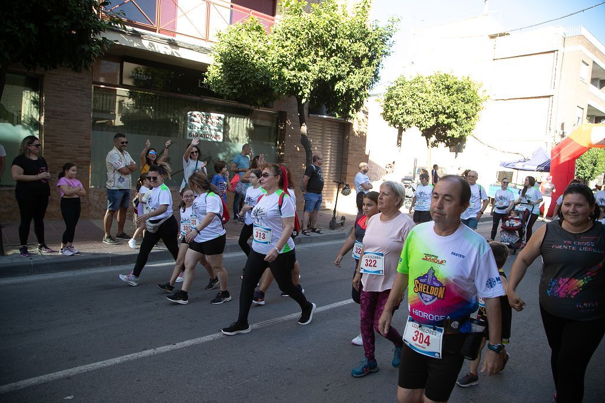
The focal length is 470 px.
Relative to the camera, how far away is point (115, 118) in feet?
38.5

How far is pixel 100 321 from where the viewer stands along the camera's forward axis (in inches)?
202

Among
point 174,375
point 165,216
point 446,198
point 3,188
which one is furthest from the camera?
point 3,188

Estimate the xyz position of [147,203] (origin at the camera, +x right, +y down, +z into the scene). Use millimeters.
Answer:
(-2136, 24, 6527)

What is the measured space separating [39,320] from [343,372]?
130 inches

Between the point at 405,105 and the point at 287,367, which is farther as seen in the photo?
the point at 405,105

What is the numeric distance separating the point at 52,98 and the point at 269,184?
7.89 metres

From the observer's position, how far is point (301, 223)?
12781 mm

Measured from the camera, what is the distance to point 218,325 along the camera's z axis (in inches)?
204

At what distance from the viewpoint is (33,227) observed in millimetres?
9812

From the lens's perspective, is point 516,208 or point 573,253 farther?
point 516,208

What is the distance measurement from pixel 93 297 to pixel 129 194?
3785 mm

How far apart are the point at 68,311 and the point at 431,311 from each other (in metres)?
4.40

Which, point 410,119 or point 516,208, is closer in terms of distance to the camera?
point 516,208

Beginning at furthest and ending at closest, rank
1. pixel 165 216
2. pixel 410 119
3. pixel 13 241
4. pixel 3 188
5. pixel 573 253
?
pixel 410 119 > pixel 3 188 > pixel 13 241 > pixel 165 216 > pixel 573 253

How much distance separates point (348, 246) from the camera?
5.01 meters

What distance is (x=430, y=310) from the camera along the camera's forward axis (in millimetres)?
2717

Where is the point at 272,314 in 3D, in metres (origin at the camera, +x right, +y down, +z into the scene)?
(-0.36, 1.35, 5.68)

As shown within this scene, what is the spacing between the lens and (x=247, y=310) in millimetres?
4895

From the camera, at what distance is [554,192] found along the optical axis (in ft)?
65.8

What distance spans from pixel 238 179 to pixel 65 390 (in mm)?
9058

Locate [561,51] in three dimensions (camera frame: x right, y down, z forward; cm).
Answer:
(1768, -1028, 3234)

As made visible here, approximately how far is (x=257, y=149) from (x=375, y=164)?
999cm
